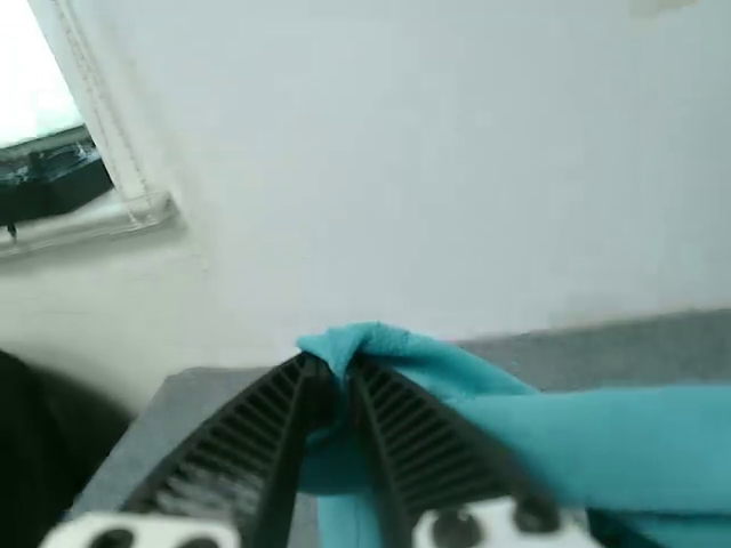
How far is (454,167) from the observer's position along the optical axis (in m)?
0.553

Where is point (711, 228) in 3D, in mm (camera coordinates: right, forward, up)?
(366, 547, 50)

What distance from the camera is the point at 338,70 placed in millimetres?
520

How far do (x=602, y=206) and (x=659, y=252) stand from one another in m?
0.086

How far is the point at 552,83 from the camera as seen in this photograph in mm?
505

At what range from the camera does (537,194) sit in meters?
0.555

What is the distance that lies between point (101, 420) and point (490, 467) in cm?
86.3

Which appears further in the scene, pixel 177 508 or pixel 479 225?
pixel 479 225

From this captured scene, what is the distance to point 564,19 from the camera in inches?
18.93

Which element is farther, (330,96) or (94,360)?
(94,360)

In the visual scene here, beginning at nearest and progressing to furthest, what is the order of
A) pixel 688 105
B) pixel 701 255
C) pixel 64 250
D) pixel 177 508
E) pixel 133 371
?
pixel 177 508, pixel 688 105, pixel 701 255, pixel 64 250, pixel 133 371

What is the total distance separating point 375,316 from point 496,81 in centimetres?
30.4

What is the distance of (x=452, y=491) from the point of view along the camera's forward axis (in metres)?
0.084

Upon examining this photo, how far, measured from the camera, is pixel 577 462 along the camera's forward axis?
11.3 centimetres

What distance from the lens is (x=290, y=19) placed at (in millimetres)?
504

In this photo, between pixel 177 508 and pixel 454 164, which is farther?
pixel 454 164

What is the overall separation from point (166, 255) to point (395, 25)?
1.253 feet

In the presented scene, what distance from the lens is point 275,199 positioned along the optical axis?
1.945 ft

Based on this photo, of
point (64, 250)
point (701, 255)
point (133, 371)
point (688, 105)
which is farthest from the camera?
point (133, 371)

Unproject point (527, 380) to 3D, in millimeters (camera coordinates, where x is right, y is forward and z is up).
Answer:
(177, 563, -114)

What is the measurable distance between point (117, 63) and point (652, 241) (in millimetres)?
600

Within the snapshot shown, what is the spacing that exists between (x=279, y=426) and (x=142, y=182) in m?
0.572

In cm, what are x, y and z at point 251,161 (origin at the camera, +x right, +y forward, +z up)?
(-12.5, 57.6, 12.8)
